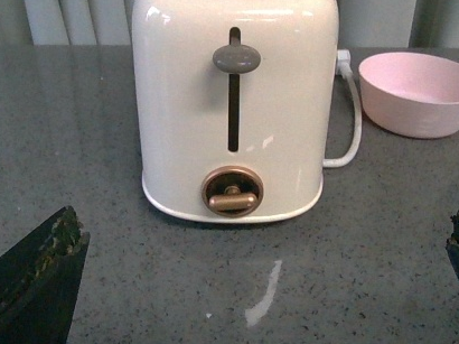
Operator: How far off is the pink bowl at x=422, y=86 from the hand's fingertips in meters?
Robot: about 0.437 m
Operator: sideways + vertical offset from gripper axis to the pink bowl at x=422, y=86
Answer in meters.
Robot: right: 0.211 m, down: 0.141 m
